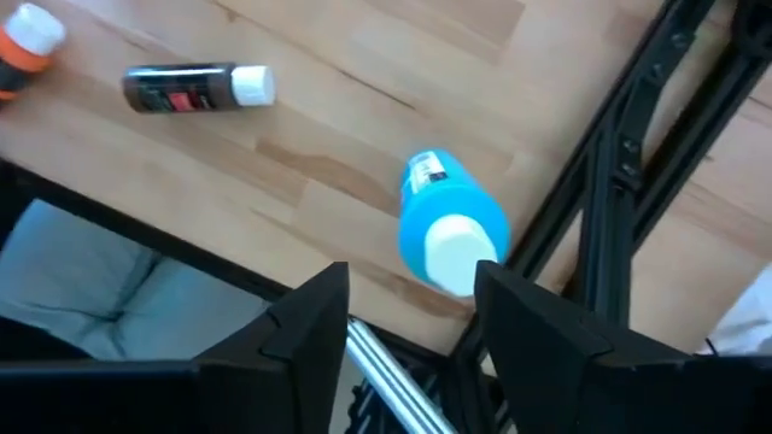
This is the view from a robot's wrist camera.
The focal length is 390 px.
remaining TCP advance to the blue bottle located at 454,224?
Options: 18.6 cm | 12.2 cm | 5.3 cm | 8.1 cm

5.3 cm

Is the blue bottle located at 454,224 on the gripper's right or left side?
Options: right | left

right

